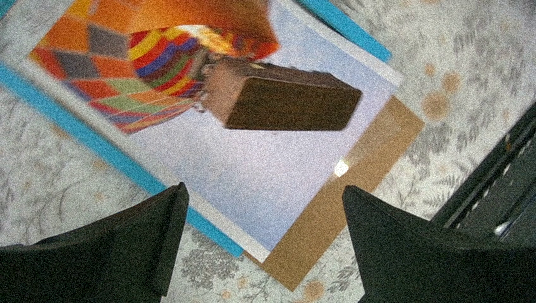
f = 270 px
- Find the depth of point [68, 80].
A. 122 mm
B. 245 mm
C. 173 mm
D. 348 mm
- D.
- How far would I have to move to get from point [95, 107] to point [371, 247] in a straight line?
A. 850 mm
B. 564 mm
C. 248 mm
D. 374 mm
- D.
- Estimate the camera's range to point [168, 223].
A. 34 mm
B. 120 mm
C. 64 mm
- B.
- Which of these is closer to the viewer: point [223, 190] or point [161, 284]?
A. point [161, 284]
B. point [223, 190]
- A.
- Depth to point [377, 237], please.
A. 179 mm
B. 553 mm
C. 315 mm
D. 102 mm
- D.
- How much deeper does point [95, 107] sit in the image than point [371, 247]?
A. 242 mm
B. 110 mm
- A.
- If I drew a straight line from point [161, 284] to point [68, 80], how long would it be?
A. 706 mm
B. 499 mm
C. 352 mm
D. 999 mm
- C.
